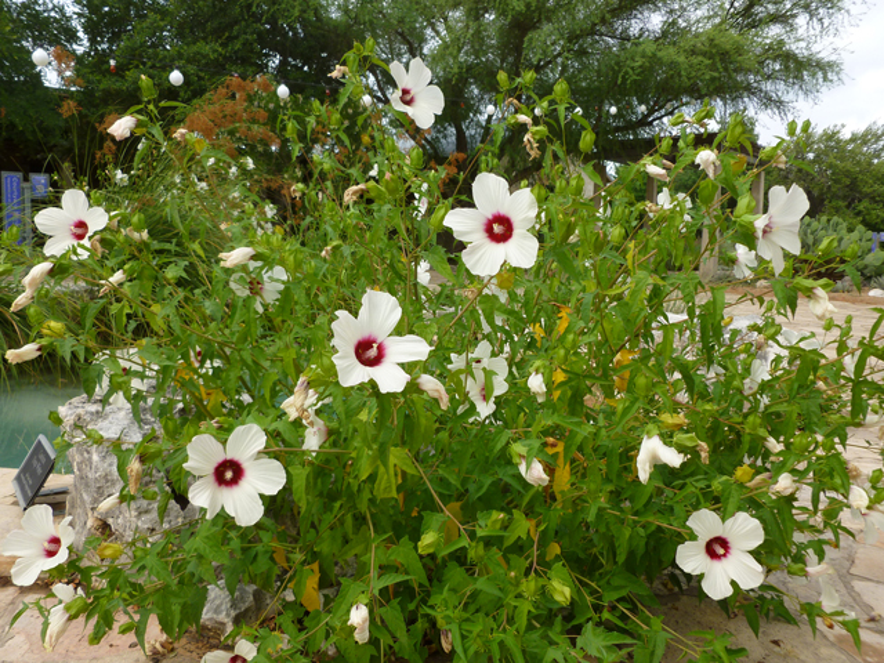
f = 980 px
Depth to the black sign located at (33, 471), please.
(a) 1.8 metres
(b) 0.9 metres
a
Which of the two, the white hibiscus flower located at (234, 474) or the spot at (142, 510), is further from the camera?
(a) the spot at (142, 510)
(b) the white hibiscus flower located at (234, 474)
a
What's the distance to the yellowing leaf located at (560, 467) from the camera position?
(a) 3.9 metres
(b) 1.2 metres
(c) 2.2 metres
b
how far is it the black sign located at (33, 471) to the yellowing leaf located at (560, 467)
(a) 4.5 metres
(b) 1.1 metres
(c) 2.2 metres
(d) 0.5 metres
b
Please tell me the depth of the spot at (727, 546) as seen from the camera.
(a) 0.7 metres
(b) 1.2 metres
b
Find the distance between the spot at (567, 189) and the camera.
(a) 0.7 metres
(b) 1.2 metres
b
